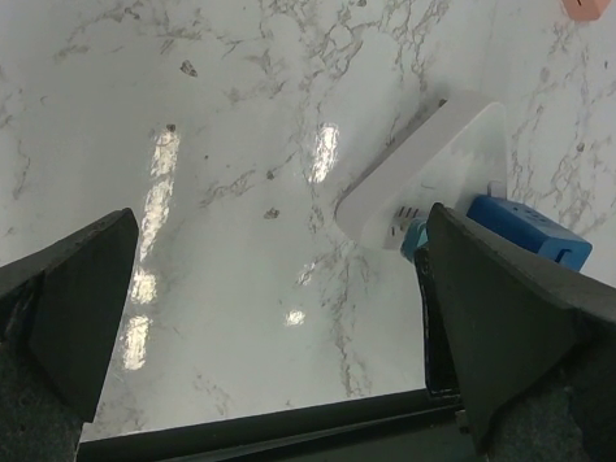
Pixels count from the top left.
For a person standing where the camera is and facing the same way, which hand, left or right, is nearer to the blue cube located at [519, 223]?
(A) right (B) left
A
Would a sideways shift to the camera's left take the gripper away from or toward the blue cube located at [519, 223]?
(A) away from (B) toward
A
